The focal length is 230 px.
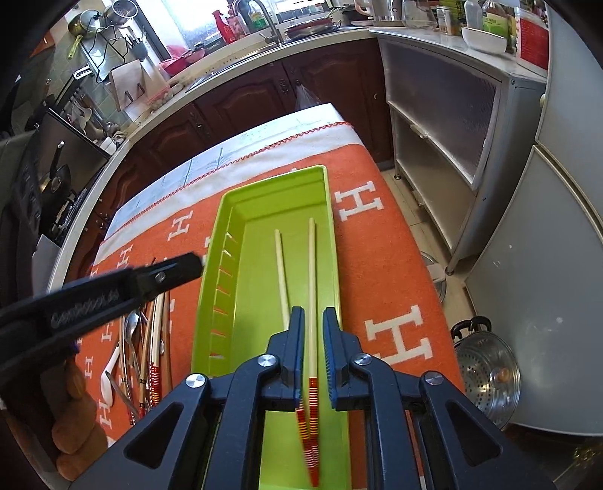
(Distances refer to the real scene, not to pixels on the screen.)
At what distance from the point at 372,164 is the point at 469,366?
0.58m

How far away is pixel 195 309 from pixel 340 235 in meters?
0.18

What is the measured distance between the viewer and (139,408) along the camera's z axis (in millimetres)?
182

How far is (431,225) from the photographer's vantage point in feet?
2.92

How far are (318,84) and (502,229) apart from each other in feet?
2.63

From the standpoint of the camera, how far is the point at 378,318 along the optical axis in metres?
0.18

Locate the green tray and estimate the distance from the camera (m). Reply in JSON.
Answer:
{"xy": [226, 211], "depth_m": 0.242}

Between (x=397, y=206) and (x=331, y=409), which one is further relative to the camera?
(x=397, y=206)

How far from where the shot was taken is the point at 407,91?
57.1cm

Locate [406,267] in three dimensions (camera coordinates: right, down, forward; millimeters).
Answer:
(83, 7, 190)

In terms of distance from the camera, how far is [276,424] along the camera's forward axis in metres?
0.15

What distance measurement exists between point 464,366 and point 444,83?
745 millimetres

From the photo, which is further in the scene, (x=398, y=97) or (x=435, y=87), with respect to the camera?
(x=398, y=97)

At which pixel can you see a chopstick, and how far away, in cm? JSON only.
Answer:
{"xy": [312, 283], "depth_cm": 20.2}

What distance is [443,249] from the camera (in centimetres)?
82.5

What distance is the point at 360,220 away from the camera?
229 millimetres

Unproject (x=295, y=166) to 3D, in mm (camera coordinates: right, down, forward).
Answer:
(-22, -128, 304)

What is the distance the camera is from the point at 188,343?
21.5 cm
